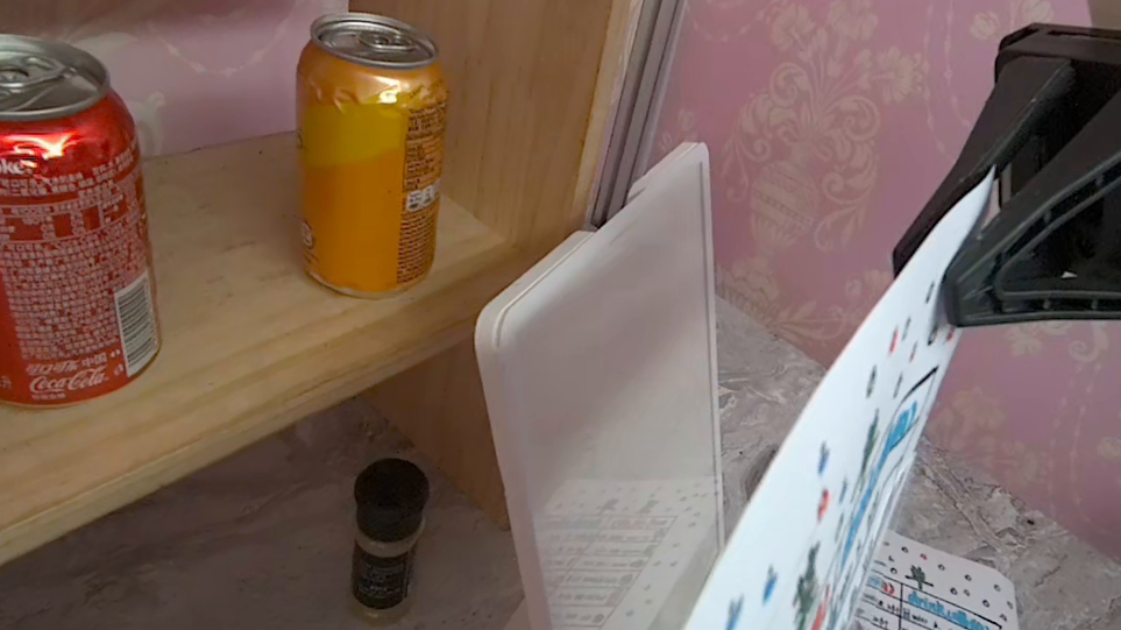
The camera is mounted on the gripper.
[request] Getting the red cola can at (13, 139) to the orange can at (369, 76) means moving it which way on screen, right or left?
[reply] Right.
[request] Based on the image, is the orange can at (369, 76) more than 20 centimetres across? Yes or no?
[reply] No.
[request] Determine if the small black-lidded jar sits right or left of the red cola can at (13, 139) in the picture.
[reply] Right.
